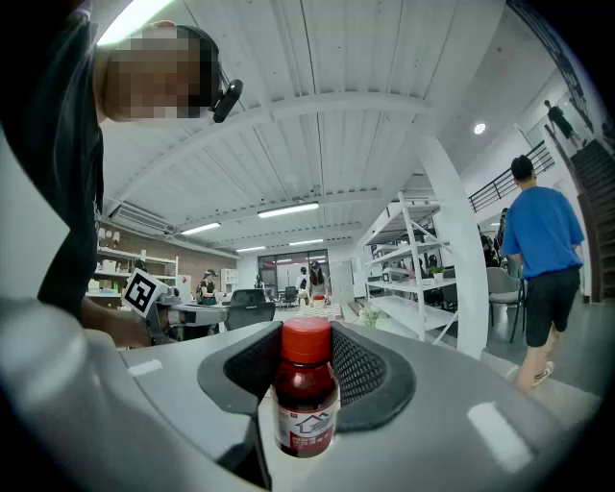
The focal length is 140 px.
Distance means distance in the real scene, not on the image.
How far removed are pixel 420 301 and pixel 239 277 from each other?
5652mm

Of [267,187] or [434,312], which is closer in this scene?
[434,312]

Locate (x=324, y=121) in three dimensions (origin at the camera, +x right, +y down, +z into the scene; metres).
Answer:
(0.182, -1.447, 1.360)

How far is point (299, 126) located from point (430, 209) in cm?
186.6

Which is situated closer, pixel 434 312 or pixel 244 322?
pixel 244 322

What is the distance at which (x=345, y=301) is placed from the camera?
524.5cm

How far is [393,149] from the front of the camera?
1.756 metres

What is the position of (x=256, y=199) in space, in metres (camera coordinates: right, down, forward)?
(-1.075, -0.982, 2.806)

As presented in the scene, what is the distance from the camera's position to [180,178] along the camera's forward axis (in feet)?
5.836

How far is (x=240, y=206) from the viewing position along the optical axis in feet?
9.743

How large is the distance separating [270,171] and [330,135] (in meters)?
1.049

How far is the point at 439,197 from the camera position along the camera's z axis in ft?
3.953

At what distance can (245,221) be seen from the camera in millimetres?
3715

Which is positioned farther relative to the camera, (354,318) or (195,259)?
(195,259)

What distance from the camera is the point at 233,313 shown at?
116.9 cm

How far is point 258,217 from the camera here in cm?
362.6

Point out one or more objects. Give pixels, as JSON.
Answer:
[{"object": "red cap", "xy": [306, 341]}]

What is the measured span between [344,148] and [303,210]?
6.390 feet
